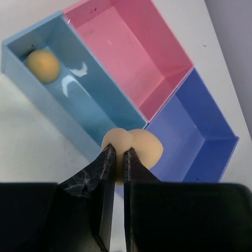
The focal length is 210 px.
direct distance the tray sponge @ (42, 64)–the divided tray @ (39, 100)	40 mm
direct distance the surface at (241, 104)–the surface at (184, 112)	274 mm
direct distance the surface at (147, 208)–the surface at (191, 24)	539 mm
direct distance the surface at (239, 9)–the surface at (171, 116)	355 mm
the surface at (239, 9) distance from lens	510 mm
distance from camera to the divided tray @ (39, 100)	239 mm
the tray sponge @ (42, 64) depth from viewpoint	234 mm
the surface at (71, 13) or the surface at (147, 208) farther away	the surface at (71, 13)
